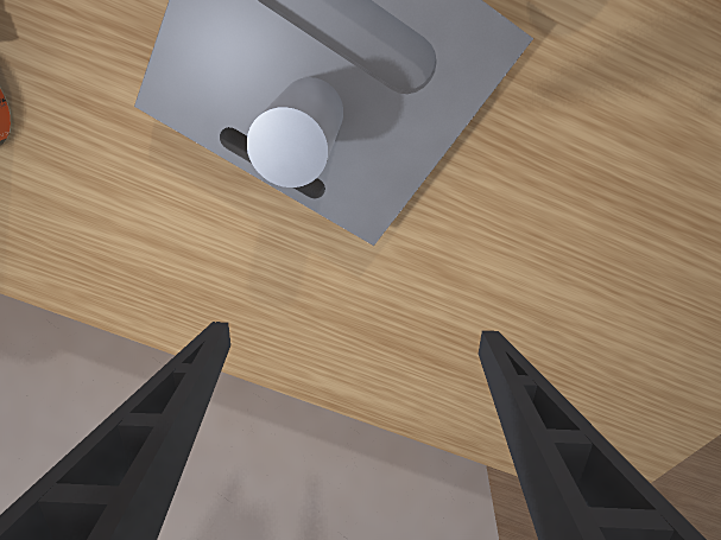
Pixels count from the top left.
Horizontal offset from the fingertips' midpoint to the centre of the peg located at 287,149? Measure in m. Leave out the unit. 0.041
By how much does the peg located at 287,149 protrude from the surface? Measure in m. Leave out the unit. 0.066
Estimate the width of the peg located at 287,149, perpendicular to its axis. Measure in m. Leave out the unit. 0.037
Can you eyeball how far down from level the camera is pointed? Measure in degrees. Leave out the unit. 56
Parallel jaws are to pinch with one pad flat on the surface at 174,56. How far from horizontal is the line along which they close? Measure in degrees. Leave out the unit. 90
